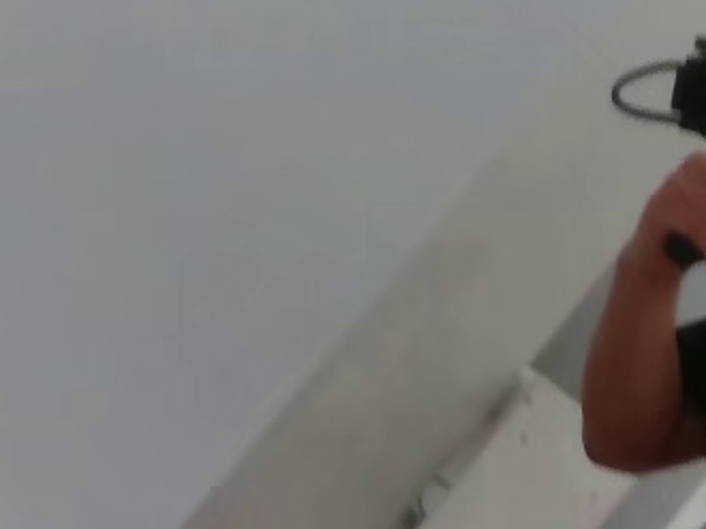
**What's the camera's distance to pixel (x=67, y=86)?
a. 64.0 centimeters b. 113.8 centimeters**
a

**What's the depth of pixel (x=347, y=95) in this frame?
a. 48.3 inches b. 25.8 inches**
b

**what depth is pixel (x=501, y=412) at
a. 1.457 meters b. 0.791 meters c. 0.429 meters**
a

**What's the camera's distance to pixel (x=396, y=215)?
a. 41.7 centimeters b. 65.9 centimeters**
b

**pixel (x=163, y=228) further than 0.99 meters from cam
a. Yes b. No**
b

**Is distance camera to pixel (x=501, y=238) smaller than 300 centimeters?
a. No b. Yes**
b

